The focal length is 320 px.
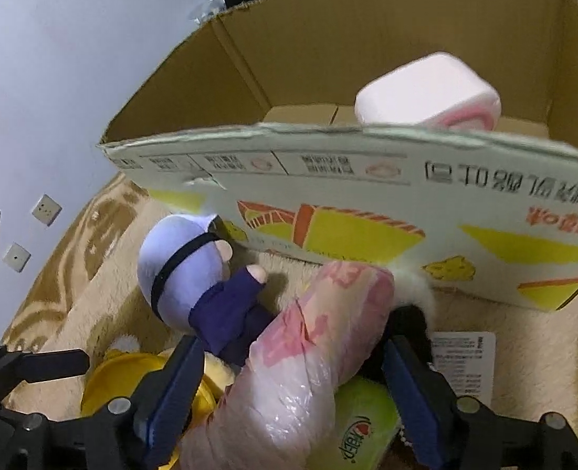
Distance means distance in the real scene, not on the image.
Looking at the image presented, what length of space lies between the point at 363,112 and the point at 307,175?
0.314 feet

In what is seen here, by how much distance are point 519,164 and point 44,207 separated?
1.22 m

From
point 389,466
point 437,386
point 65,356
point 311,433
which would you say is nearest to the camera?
point 437,386

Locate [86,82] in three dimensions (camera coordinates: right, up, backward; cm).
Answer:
(-66.8, 51.9, -83.7)

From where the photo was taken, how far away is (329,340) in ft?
0.35

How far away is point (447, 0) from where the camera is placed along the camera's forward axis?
135mm

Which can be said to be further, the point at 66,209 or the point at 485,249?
the point at 66,209

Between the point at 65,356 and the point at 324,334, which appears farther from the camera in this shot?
the point at 65,356

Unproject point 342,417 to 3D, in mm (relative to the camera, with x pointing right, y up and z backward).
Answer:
(22, -74, -116)

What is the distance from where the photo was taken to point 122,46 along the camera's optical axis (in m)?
0.86

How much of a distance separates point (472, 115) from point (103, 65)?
3.706 feet

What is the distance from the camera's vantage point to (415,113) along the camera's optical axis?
15.2 cm

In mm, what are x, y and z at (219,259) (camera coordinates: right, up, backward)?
(-38, -13, -177)

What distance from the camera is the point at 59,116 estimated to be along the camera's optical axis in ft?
2.68

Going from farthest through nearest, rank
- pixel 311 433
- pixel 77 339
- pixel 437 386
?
pixel 77 339 → pixel 311 433 → pixel 437 386

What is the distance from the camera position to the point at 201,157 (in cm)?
12.0

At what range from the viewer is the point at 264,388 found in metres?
0.11

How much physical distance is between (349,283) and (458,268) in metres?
0.05

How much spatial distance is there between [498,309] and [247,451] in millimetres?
134

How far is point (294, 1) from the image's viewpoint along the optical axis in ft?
0.58

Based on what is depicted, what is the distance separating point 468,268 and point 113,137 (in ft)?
0.64

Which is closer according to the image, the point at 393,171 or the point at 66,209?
the point at 393,171

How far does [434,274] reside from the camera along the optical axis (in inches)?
5.45
